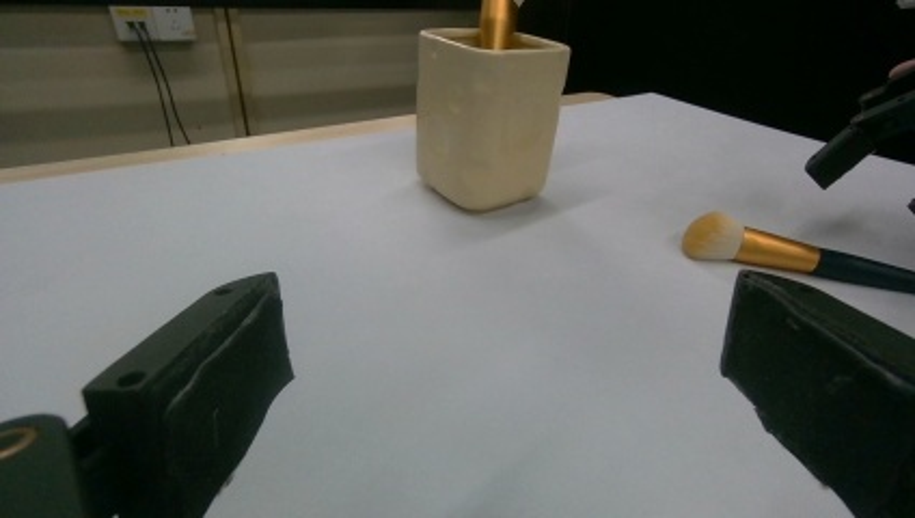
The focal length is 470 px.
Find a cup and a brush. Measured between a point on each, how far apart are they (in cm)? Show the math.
Cup: at (490, 115), depth ≈ 28.5 cm
Brush: at (773, 251), depth ≈ 28.7 cm
Offset in the image plane ≈ 19.4 cm
Depth offset = 28.7 − 28.5 = 0.2 cm
Distance = √(offset in the image plane² + depth offset²) = √(19.4² + 0.2²) = 19.4 cm
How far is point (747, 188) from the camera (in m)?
0.410
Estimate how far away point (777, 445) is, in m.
0.184
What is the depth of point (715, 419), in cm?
19.3
